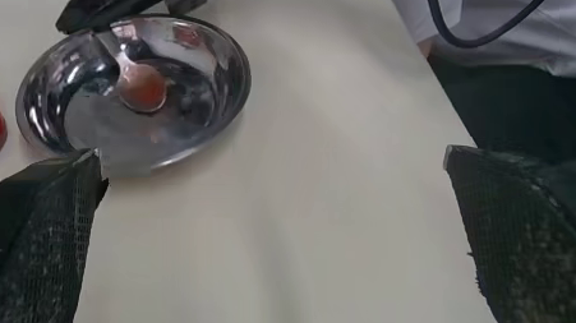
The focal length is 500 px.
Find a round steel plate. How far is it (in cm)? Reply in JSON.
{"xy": [201, 59], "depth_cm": 32.9}
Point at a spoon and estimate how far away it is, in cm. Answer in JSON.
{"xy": [138, 81], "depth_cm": 32.0}
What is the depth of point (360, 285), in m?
0.222
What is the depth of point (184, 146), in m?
0.272
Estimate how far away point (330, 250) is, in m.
0.237
